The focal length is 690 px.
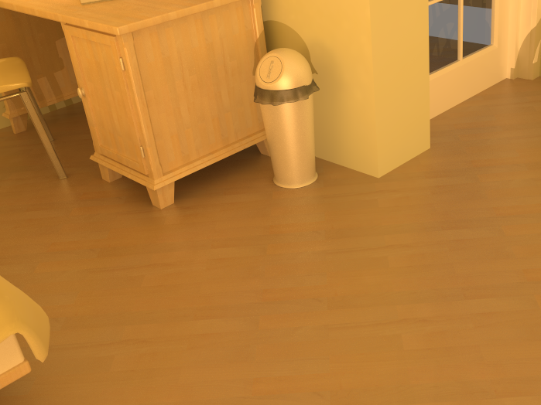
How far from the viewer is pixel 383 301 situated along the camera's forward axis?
2011 mm

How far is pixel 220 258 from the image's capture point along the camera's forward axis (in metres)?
2.33

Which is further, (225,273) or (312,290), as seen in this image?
(225,273)

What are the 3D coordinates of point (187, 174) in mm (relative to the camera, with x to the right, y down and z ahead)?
(-321, -110, 2702)

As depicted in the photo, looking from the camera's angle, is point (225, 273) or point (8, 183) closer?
point (225, 273)

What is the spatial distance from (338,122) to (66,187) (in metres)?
1.18

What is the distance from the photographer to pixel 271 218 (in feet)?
8.29

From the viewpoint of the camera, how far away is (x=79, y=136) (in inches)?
137

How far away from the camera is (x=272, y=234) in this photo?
243 centimetres

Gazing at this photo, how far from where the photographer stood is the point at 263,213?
8.41 ft

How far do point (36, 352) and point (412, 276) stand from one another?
3.61 feet

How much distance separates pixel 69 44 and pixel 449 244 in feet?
5.30

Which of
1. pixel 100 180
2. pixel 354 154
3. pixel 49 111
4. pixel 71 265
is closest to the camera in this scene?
pixel 71 265

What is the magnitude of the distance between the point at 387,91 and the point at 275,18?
0.57m

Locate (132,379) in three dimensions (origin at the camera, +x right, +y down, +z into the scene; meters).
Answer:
(-0.37, 0.47, 1.86)

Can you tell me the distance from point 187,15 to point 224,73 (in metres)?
0.31

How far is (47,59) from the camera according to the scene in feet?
11.8

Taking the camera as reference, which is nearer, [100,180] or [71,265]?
[71,265]

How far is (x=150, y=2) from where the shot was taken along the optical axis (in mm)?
2622

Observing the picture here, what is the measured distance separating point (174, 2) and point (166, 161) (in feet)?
1.95

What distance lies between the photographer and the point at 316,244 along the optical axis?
91.7 inches

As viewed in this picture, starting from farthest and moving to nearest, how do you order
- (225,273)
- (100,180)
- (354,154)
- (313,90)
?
(100,180) > (354,154) > (313,90) > (225,273)

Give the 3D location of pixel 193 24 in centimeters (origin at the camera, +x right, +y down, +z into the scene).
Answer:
(-29, -66, 257)
